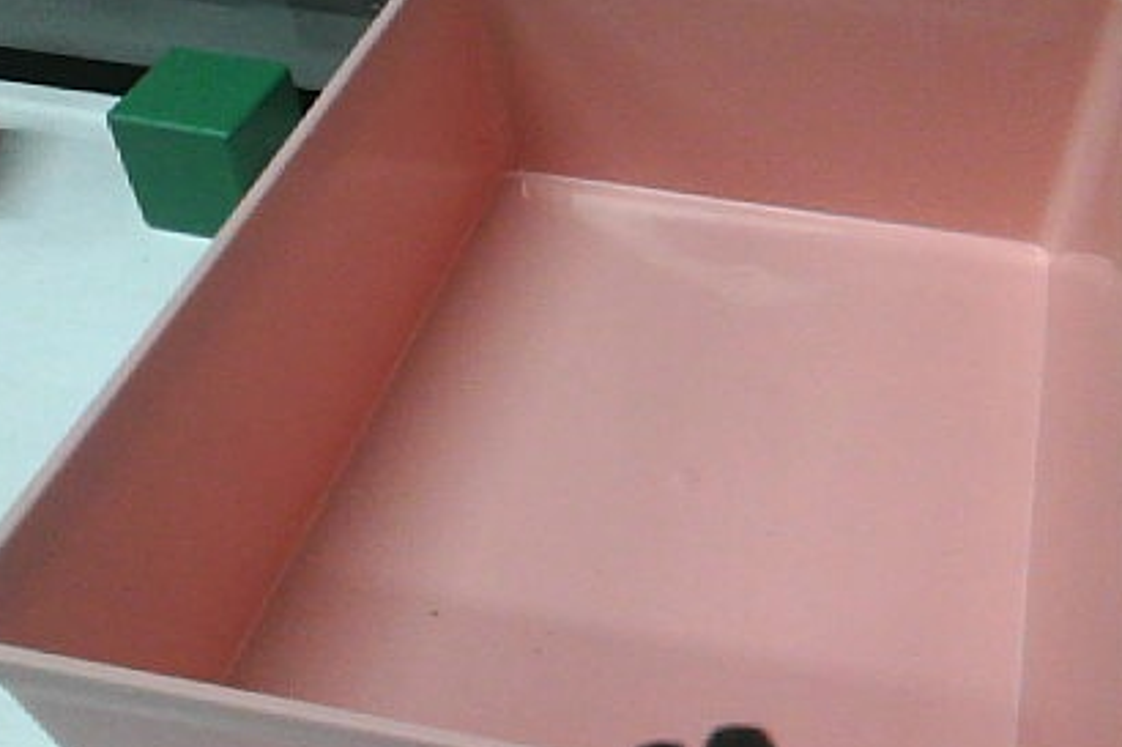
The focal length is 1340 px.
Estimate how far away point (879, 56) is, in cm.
47.1
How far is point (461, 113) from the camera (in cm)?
48.5
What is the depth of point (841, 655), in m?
0.386
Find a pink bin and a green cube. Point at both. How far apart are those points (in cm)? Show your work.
Pink bin: at (655, 368), depth ≈ 46.5 cm
Green cube: at (198, 127), depth ≈ 47.6 cm
Gap in the image plane ≈ 18.2 cm
Depth gap = 47.6 - 46.5 = 1.1 cm
Straight-line distance = √(gap in the image plane² + depth gap²) = √(18.2² + 1.1²) = 18.2 cm
